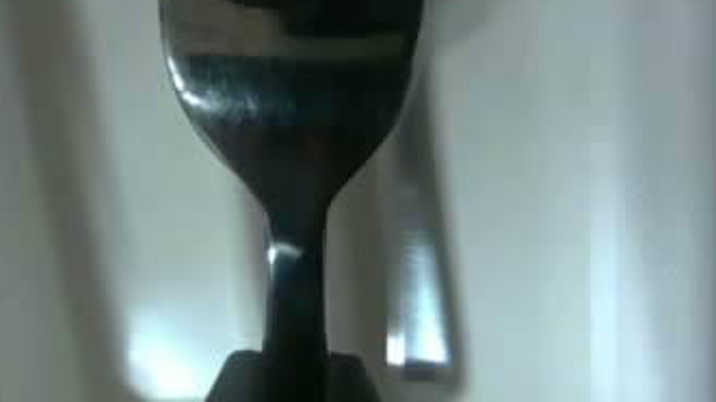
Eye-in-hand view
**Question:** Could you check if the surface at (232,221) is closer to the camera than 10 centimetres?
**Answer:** Nope

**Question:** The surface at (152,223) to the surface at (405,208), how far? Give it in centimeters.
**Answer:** 8 centimetres

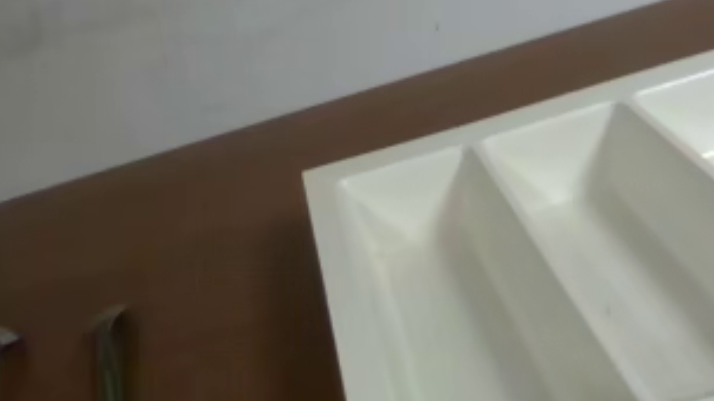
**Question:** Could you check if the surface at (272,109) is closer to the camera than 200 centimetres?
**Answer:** Yep

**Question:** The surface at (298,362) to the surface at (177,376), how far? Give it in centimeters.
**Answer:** 7 centimetres

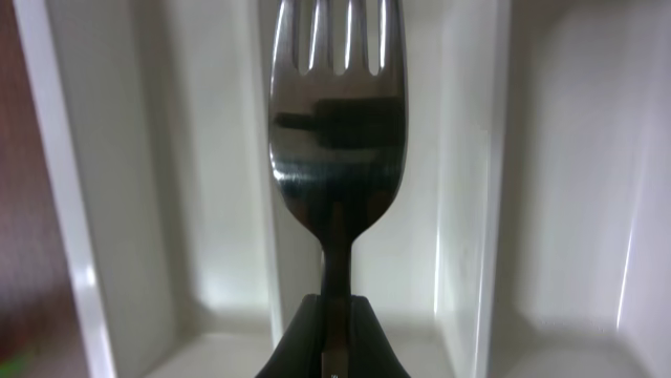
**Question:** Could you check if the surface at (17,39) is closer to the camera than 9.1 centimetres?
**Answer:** Nope

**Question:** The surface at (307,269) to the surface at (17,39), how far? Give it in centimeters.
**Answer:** 23 centimetres

